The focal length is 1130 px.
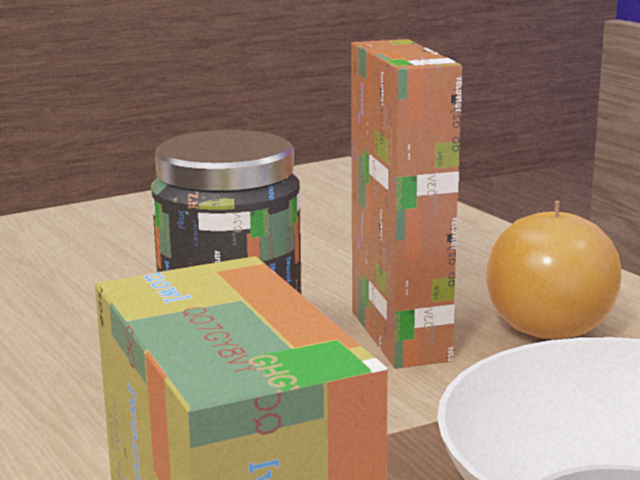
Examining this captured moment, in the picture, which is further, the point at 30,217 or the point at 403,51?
the point at 30,217

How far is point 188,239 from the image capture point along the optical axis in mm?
558

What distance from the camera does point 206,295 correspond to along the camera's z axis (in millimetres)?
342

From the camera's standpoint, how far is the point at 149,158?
3507mm

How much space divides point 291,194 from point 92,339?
21.4cm

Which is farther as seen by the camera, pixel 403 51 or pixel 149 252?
pixel 149 252

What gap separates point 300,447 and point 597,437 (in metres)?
0.322

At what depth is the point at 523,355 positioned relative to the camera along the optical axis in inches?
23.02

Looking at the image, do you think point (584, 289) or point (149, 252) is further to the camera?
point (149, 252)

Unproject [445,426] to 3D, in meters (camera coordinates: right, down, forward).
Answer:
(0.057, 0.084, 0.509)

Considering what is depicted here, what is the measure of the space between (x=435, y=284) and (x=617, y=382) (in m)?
0.122

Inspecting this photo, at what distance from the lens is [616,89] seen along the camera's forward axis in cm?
126.8

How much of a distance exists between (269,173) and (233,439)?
286mm

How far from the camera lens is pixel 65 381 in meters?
0.660

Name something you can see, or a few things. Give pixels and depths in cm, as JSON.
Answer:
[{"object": "box", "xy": [405, 198], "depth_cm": 63.6}]

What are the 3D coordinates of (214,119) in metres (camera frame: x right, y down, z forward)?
(-0.333, -0.380, 3.564)

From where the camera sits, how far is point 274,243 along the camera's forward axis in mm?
565

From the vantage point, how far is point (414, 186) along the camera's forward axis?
635 millimetres
